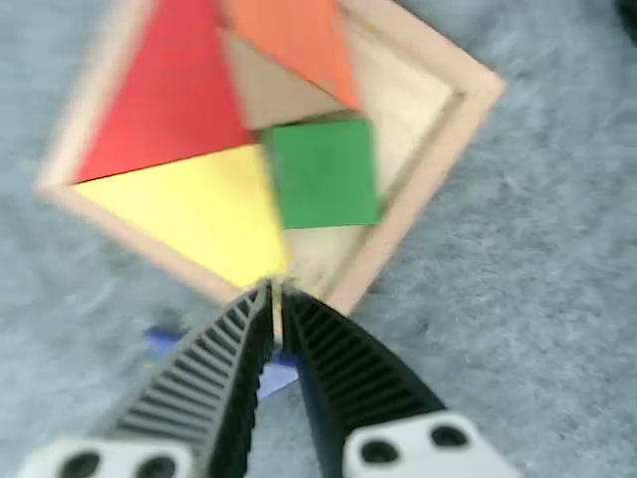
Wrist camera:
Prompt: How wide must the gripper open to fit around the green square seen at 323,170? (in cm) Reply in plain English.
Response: The real-world width of the green square seen at 323,170 is close to 3.3cm.

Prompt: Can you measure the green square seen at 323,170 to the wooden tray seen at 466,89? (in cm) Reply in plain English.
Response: Measured point to point, the green square seen at 323,170 and the wooden tray seen at 466,89 are 4.9cm apart.

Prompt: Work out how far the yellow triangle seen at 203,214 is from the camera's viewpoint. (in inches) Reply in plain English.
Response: In camera coordinates, the yellow triangle seen at 203,214 has a depth of 5.9in.

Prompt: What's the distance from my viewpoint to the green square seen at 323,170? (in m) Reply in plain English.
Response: The green square seen at 323,170 appears at a camera distance of 0.144m.

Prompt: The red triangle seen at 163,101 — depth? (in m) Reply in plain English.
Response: The range from the camera to the red triangle seen at 163,101 is 0.140m.

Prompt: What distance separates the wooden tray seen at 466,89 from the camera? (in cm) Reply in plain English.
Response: Seen from the camera, the wooden tray seen at 466,89 lies at a depth of 13.5cm.

